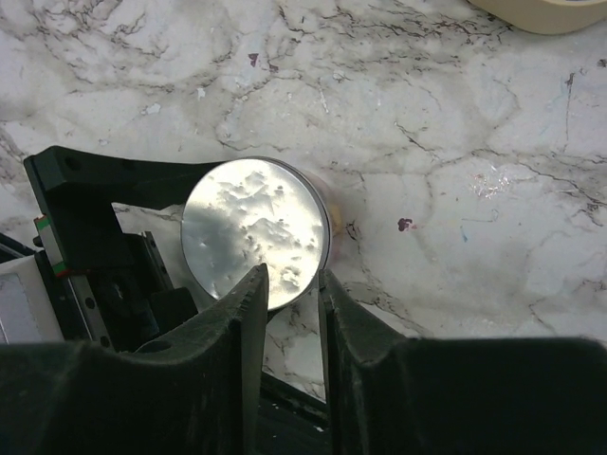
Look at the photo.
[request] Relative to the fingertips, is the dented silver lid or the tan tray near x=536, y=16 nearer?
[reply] the dented silver lid
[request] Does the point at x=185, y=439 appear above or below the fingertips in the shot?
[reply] below
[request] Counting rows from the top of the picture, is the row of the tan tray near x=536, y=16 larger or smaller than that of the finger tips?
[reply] smaller
